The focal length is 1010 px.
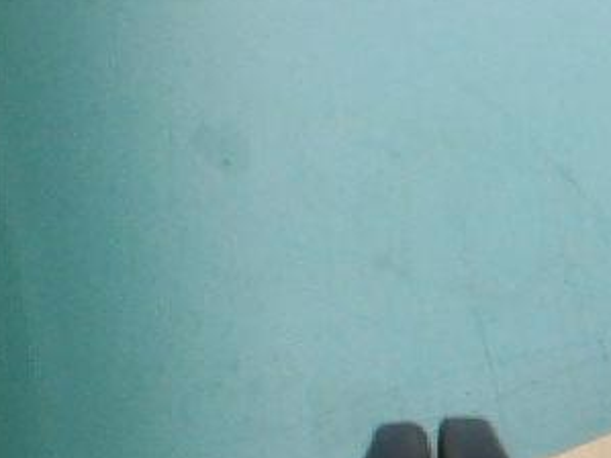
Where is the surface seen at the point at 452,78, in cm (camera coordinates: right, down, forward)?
(6.3, -6.4, 42.7)

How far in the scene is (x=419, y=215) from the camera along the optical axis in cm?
39.4

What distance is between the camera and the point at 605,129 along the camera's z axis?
42.5 cm

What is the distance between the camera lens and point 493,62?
435mm

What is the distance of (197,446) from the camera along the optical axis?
342 millimetres

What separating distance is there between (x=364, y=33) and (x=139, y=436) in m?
0.195

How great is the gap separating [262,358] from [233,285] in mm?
30

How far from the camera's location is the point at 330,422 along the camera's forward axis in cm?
35.0

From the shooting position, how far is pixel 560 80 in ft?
1.425

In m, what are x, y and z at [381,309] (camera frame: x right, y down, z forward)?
(0.028, 0.030, 0.372)

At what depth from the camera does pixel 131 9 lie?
1.391 ft

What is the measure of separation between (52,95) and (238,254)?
96 mm

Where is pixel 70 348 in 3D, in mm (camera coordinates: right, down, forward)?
(-78, 40, 353)

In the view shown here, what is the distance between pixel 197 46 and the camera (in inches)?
16.50

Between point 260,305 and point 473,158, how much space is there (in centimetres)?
11.0

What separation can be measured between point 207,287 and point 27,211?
69 mm

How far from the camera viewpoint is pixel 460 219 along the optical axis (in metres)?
0.395

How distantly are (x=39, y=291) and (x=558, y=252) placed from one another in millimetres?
193
